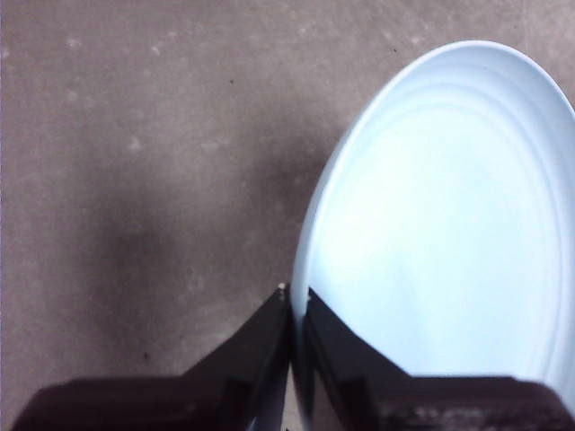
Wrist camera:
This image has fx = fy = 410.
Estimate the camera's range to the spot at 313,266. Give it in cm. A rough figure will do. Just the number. 15
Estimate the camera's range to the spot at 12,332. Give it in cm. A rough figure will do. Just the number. 31
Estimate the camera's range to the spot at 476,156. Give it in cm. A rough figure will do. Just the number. 20
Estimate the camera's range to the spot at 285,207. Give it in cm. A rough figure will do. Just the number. 40
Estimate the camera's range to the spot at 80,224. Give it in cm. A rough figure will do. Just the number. 35
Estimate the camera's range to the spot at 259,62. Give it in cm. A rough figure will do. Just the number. 48
